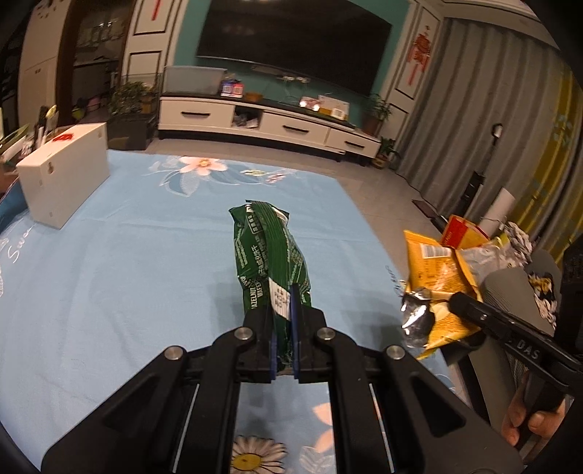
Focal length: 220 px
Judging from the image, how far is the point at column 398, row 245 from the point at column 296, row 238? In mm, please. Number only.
1103
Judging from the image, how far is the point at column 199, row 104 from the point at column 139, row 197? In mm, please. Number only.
1465
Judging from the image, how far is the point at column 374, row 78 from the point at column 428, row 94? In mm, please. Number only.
780
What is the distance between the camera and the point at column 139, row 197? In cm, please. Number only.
33.1
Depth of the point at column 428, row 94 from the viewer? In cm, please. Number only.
179.1
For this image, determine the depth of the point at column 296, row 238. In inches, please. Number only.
14.0
